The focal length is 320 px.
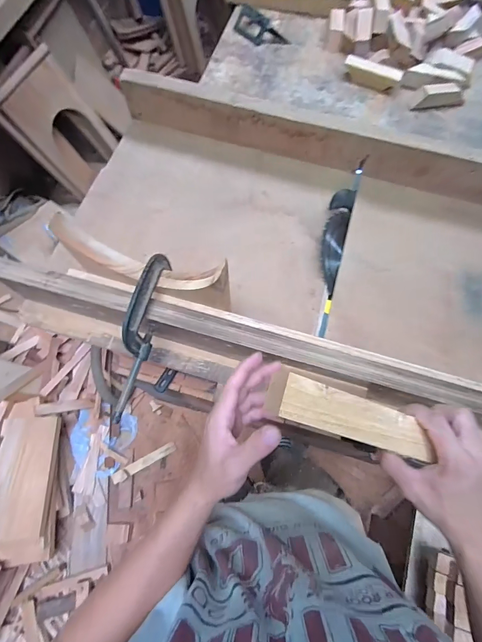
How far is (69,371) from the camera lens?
1.47 metres

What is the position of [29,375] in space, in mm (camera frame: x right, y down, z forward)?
(-902, 237, 1398)

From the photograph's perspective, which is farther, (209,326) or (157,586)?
(209,326)

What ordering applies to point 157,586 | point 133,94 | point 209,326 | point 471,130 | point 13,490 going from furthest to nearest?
point 13,490 → point 471,130 → point 133,94 → point 209,326 → point 157,586

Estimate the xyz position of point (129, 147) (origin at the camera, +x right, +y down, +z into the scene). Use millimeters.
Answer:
(-283, -439, 856)

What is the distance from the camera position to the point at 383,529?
4.227 feet

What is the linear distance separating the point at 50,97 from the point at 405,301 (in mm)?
2086

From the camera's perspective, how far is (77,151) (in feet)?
6.47

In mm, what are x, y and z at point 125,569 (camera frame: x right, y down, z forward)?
(-117, 255, 321)

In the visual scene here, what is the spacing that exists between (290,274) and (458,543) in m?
0.51

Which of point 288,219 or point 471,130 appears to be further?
point 471,130

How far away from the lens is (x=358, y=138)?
71.9cm

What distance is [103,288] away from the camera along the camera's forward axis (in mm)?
564

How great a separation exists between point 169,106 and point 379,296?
649 millimetres

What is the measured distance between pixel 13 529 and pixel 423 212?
1620 millimetres

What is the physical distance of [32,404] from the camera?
4.308 ft

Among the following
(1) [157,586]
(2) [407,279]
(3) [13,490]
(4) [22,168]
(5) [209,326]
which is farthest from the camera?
(4) [22,168]

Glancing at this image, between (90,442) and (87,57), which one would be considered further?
(87,57)

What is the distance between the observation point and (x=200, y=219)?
743 mm

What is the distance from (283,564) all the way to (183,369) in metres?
0.38

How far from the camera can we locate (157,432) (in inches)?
56.61

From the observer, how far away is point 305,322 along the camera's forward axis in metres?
0.65

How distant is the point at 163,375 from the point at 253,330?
0.49m
